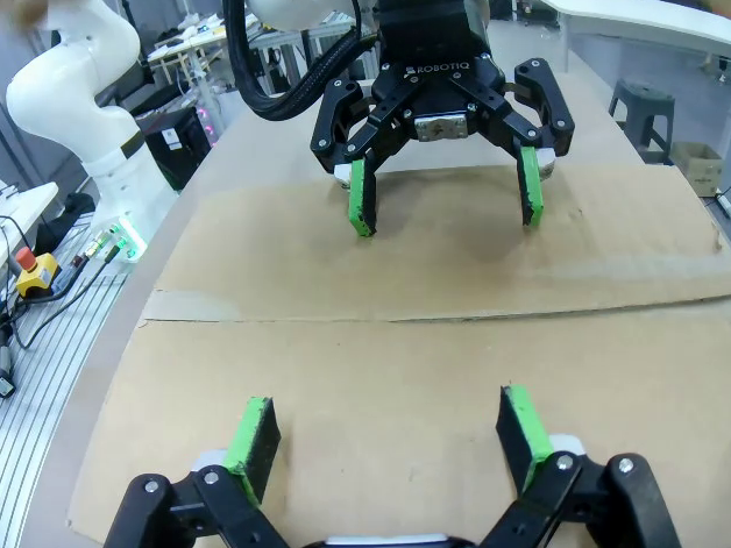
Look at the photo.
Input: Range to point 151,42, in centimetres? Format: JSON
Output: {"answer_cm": 375.7}
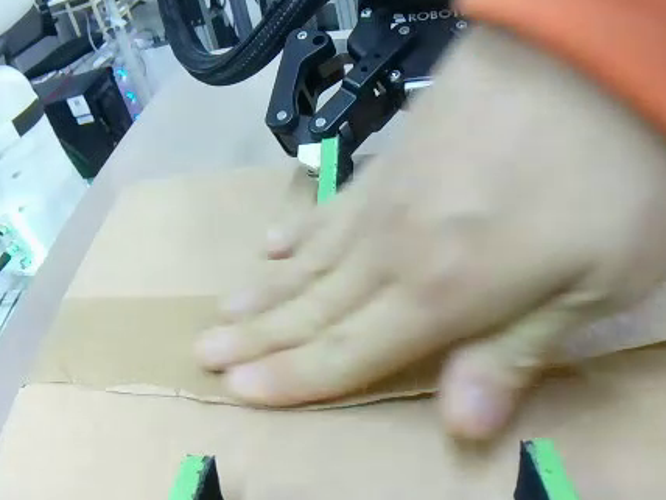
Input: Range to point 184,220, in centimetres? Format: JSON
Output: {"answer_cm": 26.7}
